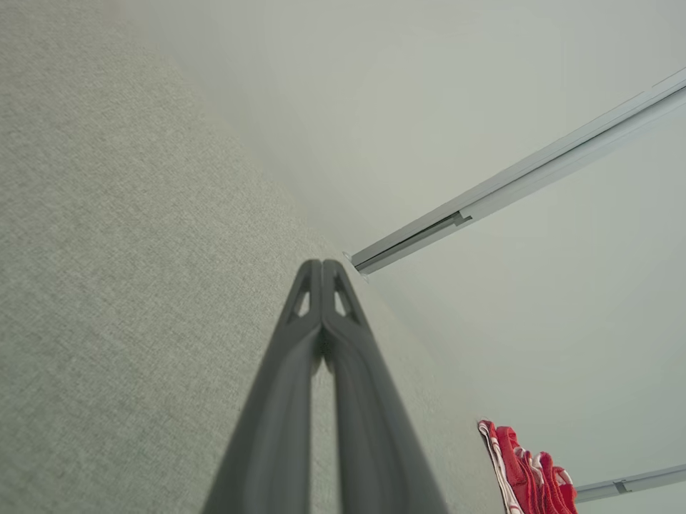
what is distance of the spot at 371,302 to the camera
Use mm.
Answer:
458 millimeters
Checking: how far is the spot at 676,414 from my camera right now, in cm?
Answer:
91 centimeters
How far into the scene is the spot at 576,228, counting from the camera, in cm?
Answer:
70 centimeters
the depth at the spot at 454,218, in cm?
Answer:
73 centimeters
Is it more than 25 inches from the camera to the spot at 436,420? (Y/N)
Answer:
N
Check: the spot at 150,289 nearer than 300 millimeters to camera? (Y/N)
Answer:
Y
